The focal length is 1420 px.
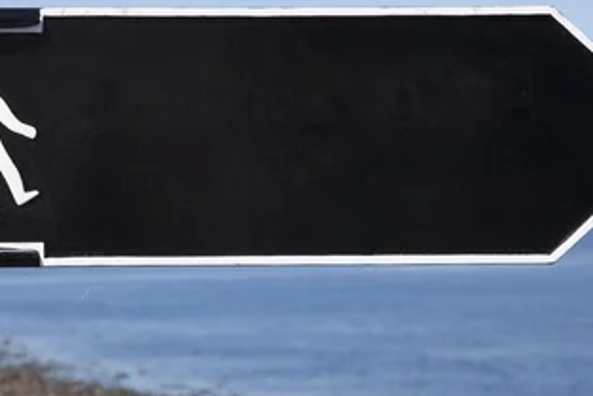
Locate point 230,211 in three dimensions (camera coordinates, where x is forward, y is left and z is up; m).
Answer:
(2.03, 0.10, -0.02)

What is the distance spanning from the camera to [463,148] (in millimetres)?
2067

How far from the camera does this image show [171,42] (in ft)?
6.81

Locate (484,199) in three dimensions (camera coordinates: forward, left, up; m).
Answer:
(2.07, -0.27, 0.00)

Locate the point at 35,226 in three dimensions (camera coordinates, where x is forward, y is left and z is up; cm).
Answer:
(202, 38, -4)

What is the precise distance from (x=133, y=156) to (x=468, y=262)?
51 centimetres

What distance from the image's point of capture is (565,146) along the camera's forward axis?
2083 mm

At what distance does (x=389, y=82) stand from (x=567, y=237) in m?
0.34

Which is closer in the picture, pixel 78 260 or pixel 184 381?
pixel 78 260

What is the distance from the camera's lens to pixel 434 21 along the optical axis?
2.09 m

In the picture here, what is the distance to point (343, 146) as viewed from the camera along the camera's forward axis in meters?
2.05

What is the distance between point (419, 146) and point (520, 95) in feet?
0.55

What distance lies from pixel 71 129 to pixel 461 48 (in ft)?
1.91

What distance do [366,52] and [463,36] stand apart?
15 centimetres

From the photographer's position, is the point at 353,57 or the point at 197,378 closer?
the point at 353,57

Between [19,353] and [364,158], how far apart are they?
37.6 metres

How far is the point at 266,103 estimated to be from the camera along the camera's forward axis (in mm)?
2048

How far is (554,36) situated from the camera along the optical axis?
6.86 ft

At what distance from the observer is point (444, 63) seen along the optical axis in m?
2.09

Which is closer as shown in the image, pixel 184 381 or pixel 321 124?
pixel 321 124

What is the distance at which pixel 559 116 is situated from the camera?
6.82 feet
